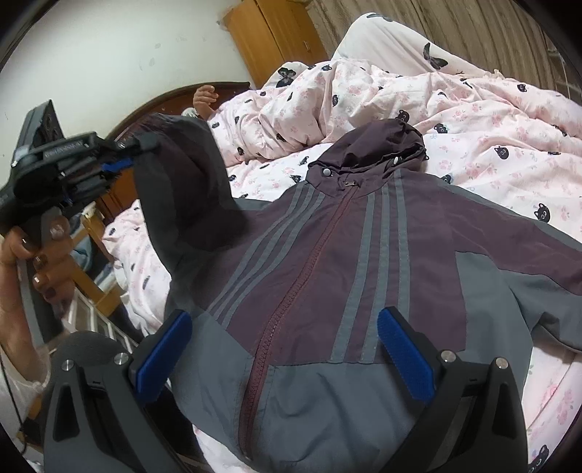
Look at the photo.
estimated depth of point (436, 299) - 12.8 centimeters
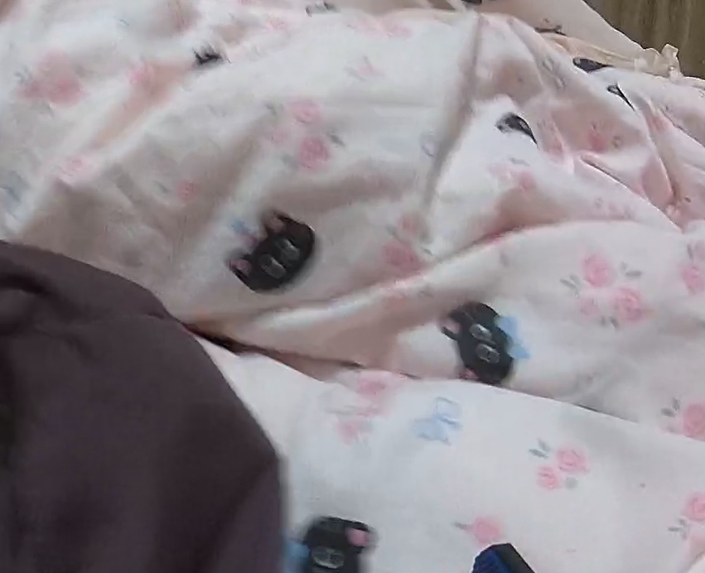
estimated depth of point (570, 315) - 18.6 centimeters
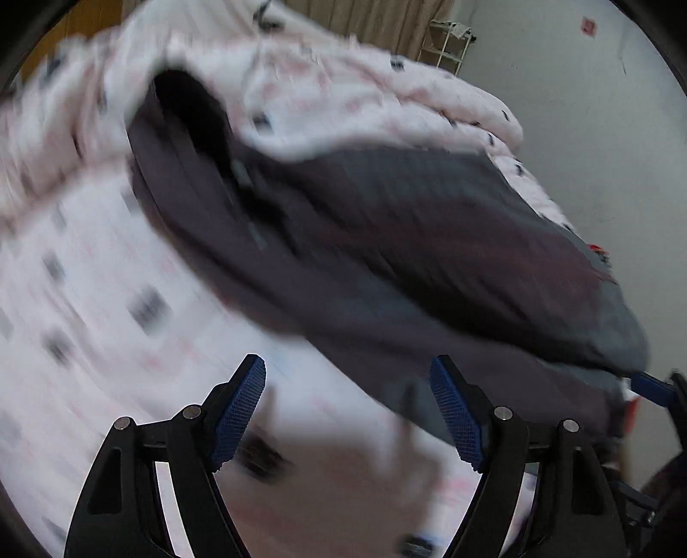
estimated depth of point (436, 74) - 37.1 centimeters
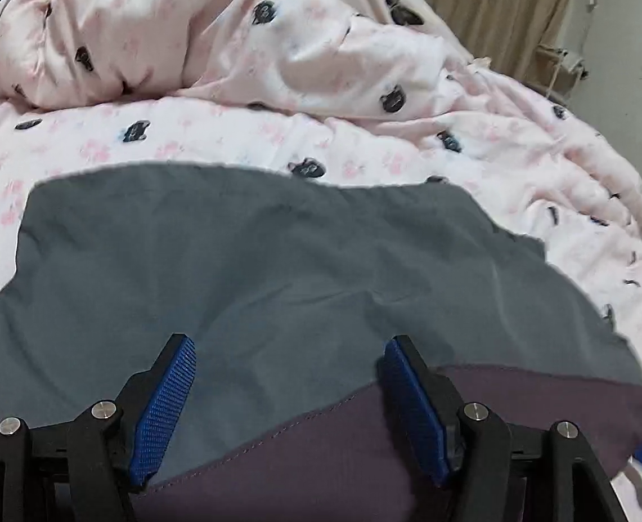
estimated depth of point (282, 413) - 10.9 centimeters
